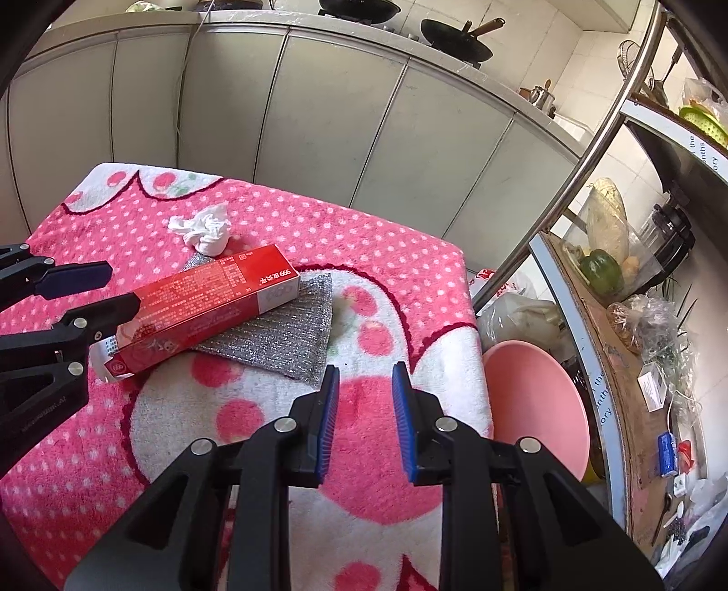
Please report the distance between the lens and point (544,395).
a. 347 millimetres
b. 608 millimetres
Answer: a. 347 millimetres
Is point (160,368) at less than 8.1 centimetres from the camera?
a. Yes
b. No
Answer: b. No
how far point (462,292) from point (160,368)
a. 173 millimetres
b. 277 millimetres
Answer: b. 277 millimetres
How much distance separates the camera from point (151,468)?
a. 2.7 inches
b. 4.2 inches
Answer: b. 4.2 inches
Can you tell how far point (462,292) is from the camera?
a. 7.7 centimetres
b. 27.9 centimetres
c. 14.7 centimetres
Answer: b. 27.9 centimetres
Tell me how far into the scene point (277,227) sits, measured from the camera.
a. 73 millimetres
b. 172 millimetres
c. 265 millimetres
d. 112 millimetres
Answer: c. 265 millimetres
